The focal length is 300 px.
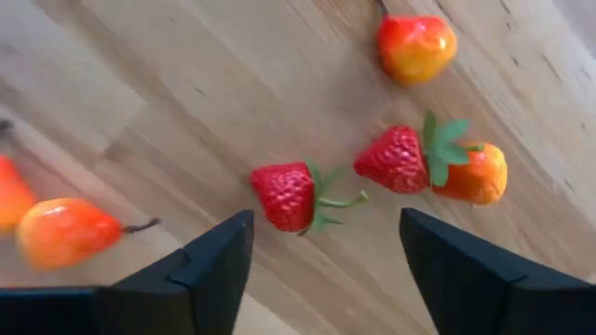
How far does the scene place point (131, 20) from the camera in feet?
0.442

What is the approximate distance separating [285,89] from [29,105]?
11.7 centimetres

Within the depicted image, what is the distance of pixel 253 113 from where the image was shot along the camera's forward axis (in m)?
0.147

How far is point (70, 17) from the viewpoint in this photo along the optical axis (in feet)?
0.433

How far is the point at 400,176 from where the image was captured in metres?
0.134

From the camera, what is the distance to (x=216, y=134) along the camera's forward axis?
0.482ft

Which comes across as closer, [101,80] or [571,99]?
[101,80]

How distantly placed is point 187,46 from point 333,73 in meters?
0.070

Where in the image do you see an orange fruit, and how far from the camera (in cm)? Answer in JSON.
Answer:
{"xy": [11, 194], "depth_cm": 12.5}

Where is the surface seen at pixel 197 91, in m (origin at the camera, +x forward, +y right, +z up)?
(0.143, -0.050, 0.036)

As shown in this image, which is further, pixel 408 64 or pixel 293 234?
pixel 293 234

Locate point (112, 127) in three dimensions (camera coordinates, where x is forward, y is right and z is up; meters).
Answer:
(0.141, -0.091, 0.019)

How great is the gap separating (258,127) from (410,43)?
0.256 feet

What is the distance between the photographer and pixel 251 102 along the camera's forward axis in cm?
14.6

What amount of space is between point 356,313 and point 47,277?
0.163 meters

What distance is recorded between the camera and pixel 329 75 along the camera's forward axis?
14.8 cm

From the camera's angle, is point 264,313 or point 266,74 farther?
point 264,313

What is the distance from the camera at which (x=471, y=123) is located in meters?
0.160
